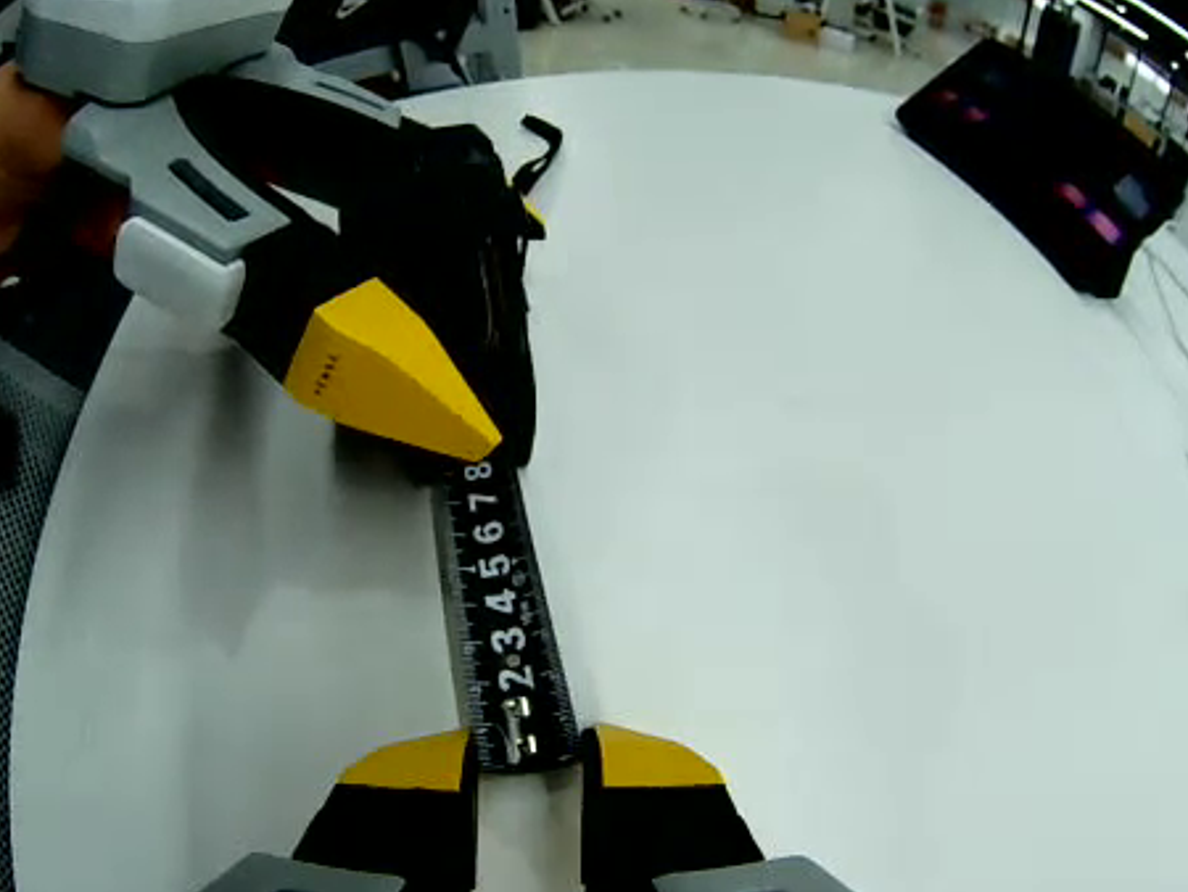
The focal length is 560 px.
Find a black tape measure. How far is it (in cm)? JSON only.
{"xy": [510, 684], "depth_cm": 11.5}
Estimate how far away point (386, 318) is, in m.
0.12
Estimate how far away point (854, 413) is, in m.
0.17
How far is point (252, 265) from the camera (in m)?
0.11
